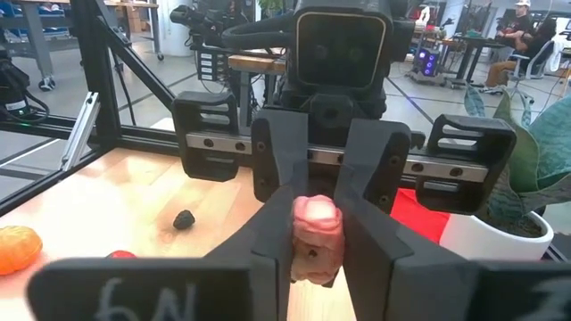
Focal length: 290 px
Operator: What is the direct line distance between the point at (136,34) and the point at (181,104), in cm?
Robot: 523.5 cm
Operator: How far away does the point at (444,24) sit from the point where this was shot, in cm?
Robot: 438.4 cm
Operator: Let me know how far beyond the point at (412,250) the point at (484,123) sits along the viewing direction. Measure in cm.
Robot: 9.1 cm
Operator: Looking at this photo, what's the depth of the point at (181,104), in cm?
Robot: 16.2 cm
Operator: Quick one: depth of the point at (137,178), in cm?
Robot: 48.8 cm
